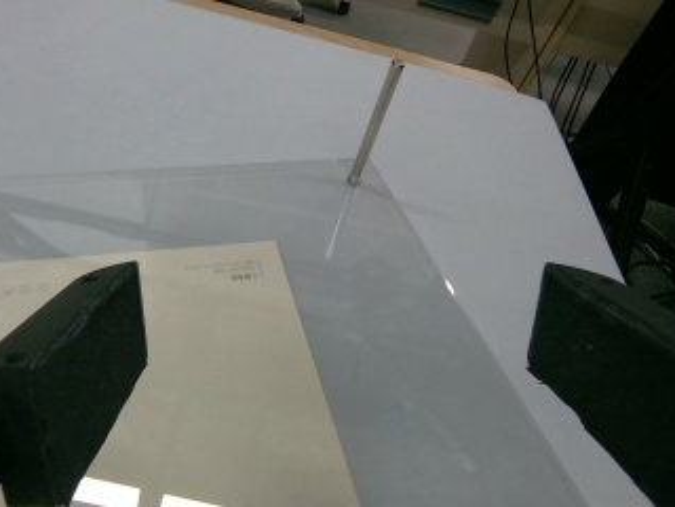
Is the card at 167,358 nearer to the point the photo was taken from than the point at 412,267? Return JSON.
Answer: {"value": true}
